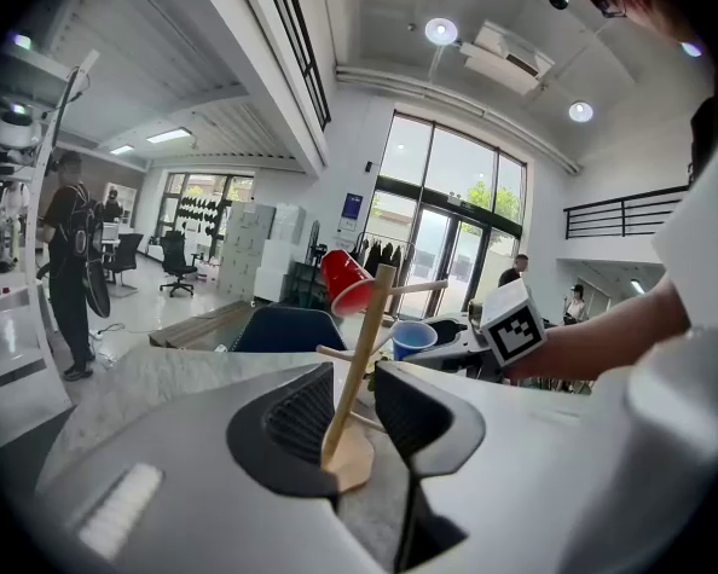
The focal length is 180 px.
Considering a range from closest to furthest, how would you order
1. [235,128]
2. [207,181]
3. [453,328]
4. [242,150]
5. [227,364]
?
[453,328], [227,364], [235,128], [242,150], [207,181]

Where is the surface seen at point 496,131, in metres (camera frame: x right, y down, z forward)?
(3.187, -3.490, 2.730)

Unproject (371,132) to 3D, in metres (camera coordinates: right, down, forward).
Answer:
(0.272, -3.057, 2.895)

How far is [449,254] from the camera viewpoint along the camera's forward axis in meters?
3.52

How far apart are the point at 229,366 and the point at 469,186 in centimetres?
463.0

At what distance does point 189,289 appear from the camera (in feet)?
8.59

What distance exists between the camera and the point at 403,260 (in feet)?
11.33

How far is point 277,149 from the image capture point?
2.58 meters

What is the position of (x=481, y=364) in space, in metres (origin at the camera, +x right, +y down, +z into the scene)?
(0.154, 0.099, 0.198)

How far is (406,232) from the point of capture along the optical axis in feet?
11.27

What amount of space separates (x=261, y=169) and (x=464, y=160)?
438.6cm

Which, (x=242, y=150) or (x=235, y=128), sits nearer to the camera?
(x=235, y=128)

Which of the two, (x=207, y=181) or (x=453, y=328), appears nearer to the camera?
(x=453, y=328)

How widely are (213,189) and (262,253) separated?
2561 mm

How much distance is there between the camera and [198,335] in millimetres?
1655

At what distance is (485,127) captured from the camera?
273.3 cm

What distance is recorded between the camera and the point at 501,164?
317.1cm

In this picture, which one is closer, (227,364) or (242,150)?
(227,364)

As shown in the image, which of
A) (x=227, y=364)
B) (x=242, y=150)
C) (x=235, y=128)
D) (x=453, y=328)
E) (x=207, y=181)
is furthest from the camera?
(x=207, y=181)

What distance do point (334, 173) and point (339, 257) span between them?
3477 mm

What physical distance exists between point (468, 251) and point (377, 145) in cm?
286.8

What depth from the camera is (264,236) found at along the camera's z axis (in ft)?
9.15

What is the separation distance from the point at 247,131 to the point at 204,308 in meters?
2.86
